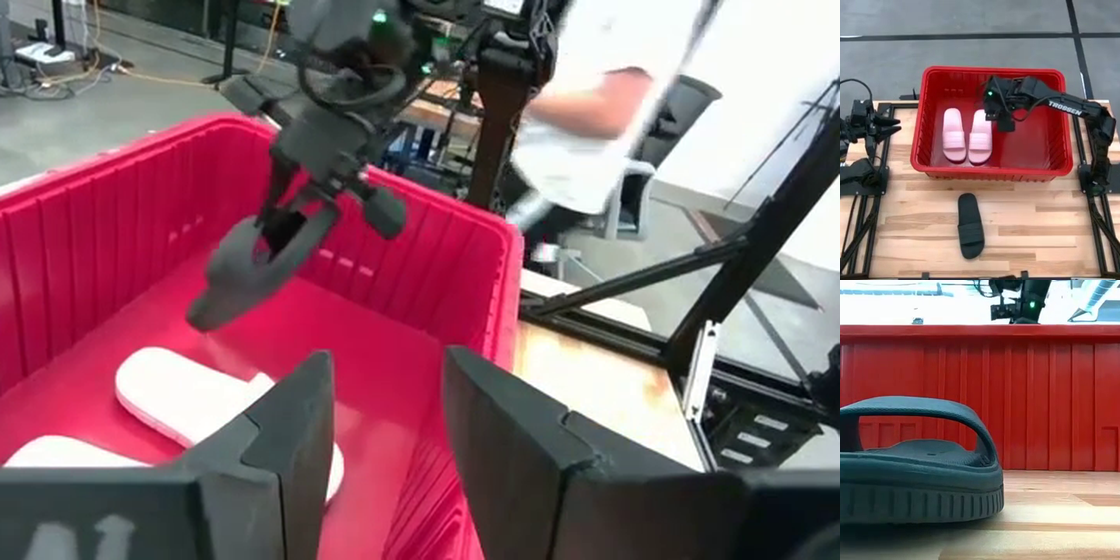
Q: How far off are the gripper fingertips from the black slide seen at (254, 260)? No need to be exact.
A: 14 in.
